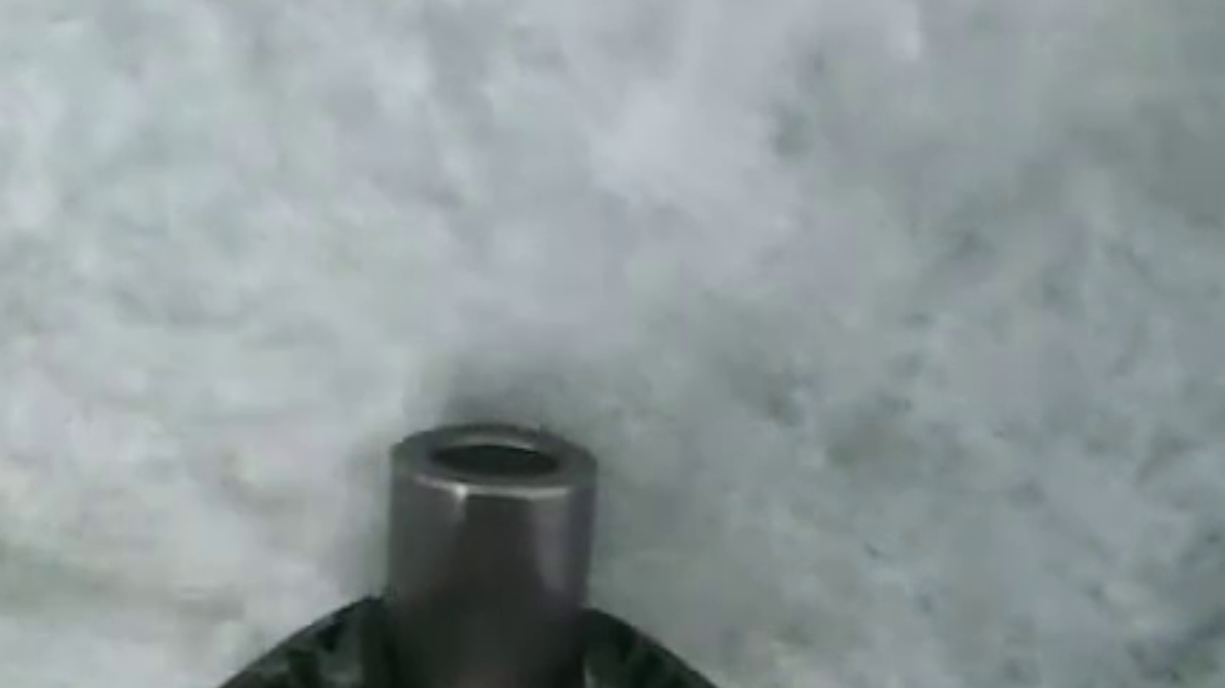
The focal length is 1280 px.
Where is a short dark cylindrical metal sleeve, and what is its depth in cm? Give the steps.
Pixel: (492, 512)
Edge pixels: (389, 630), (581, 640)
Span in pixels = sqrt((581 - 389)**2 + (640 - 630)**2) = 192 px
True span ~ 1.7 cm
Depth = focal length * true span / span in pixels = 1280 * 1.7 / 192 = 11.3 cm
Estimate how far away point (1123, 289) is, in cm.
11.8
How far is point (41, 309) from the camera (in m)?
0.118
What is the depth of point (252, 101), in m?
0.113
